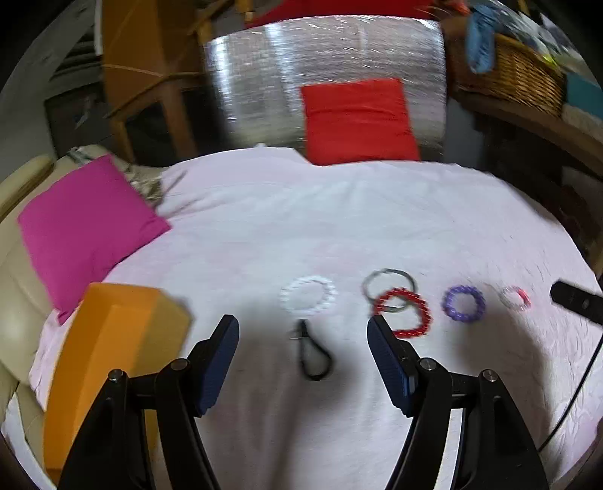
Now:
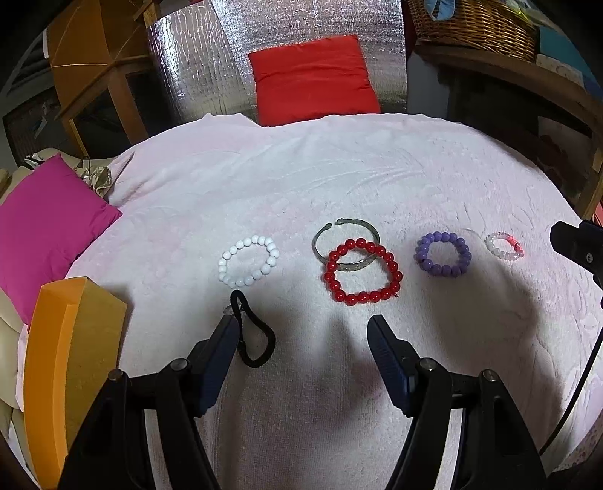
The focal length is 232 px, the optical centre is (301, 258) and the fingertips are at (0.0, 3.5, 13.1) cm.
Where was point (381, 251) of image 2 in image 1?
[416, 298]
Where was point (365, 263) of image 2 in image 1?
[403, 307]
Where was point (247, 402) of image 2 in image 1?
[305, 408]
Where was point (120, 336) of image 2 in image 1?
[179, 344]
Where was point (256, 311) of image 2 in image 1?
[317, 337]
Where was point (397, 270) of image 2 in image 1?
[426, 315]
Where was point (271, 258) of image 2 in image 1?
[330, 296]
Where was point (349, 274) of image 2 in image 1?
[391, 315]
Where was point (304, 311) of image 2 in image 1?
[355, 340]
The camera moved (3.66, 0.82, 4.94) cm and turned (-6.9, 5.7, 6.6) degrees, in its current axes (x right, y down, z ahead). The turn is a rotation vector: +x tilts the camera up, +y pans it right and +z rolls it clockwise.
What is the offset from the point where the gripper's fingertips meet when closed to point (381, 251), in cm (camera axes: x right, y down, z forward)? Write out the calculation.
Same point in image 1: (416, 298)
Lens distortion: too large to triangulate
Depth ≈ 18.7 cm
Right of the camera ≈ 6.8 cm
Down from the camera ≈ -0.6 cm
From the fingertips = (right, down, depth) − fingertips = (6.8, -0.6, 18.7) − (0.0, 3.5, 13.1) = (6.8, -4.1, 5.6) cm
Between the fingers? no
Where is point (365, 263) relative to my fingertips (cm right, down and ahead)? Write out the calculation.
Same point in image 1: (403, 307)
Lens distortion: too large to triangulate
Depth ≈ 19.3 cm
Right of the camera ≈ 5.5 cm
Down from the camera ≈ 0.4 cm
From the fingertips = (right, down, depth) − fingertips = (5.5, 0.4, 19.3) − (0.0, 3.5, 13.1) = (5.5, -3.1, 6.2) cm
Between the fingers? no
